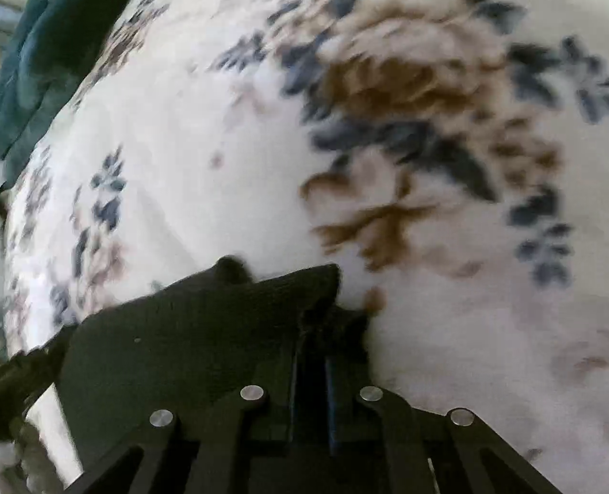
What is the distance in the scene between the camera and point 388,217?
123 millimetres

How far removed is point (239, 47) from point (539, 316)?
244 millimetres

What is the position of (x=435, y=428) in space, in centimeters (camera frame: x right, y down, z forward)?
(3.5, 4.8, 6.2)

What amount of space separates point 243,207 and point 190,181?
0.052 meters

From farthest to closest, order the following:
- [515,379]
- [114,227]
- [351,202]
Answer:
[114,227] > [351,202] > [515,379]

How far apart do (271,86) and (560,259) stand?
176 millimetres

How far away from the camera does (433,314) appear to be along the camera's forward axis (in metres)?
0.108

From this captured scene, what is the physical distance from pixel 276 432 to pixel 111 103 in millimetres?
371

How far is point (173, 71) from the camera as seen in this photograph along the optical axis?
8.34 inches

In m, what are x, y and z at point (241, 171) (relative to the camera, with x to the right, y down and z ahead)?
(-0.036, -0.043, 0.162)

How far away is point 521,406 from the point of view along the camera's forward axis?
0.275 feet

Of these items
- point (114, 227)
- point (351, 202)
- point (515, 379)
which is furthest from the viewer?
point (114, 227)

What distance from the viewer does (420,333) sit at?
10.9cm

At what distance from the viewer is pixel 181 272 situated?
173mm

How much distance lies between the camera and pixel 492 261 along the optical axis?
0.326ft

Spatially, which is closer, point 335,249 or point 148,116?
point 335,249

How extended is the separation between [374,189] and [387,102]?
4.6 centimetres

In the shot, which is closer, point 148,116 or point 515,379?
point 515,379

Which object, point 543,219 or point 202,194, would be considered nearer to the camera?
point 543,219

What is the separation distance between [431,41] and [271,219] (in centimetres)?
13.0

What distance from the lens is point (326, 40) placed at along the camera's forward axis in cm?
14.7

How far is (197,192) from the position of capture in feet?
0.574

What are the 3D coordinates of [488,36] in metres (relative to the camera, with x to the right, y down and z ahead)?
(0.095, -0.113, 0.102)
